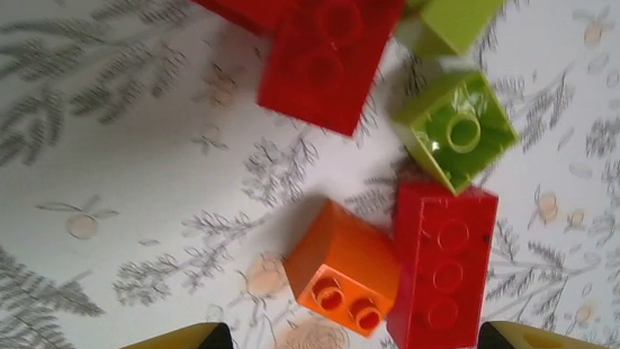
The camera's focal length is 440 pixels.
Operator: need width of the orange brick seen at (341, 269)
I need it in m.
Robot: 0.041m
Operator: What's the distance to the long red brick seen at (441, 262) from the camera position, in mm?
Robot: 161mm
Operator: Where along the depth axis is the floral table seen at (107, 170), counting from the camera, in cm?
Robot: 14.2cm
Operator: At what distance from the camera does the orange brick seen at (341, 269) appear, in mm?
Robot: 143mm
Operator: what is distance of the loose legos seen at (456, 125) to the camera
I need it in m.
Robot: 0.154m
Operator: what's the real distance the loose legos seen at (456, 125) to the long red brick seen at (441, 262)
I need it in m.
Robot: 0.050m
